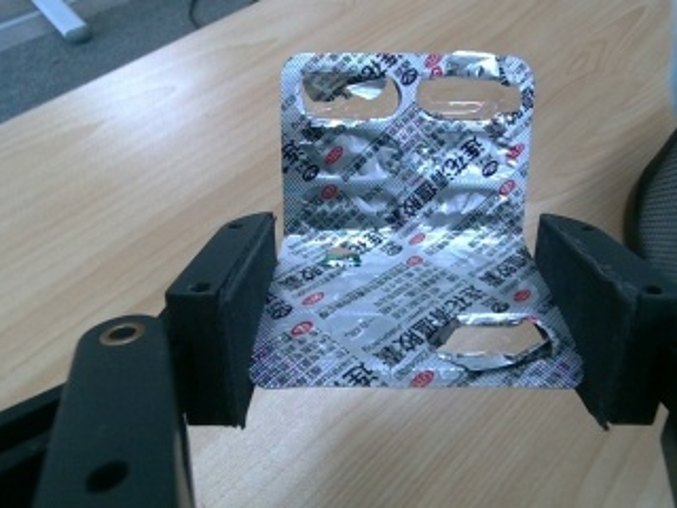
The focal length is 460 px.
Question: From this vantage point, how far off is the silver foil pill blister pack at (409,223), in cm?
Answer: 11.4 centimeters

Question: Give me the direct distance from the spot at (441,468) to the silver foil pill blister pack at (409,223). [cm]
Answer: 13.6 centimeters

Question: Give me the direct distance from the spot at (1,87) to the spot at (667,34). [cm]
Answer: 146.7 centimeters

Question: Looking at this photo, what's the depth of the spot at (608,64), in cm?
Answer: 33.7 centimeters

